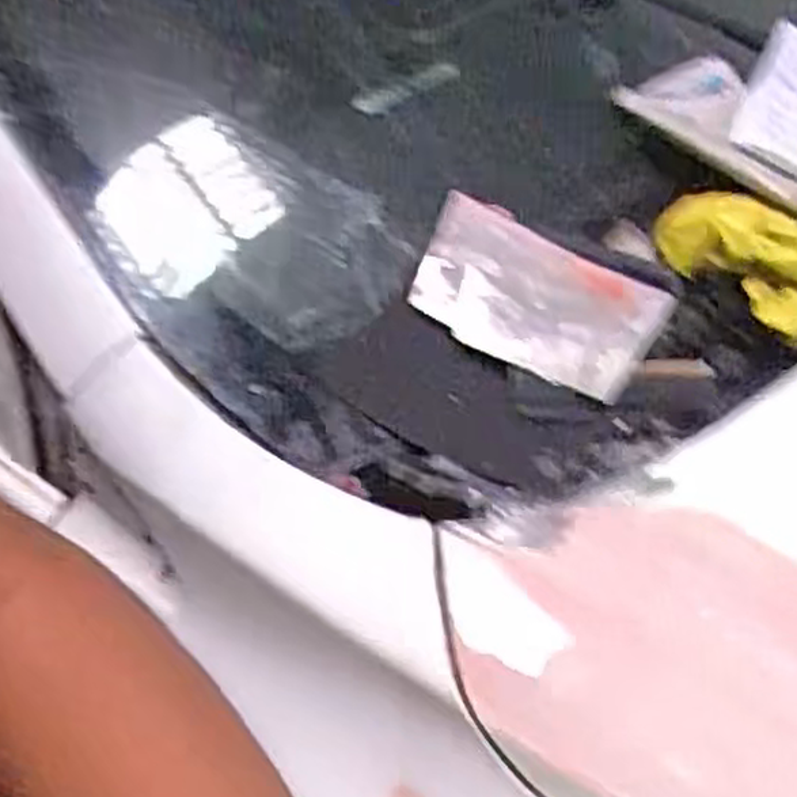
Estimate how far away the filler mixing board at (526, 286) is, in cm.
68.5
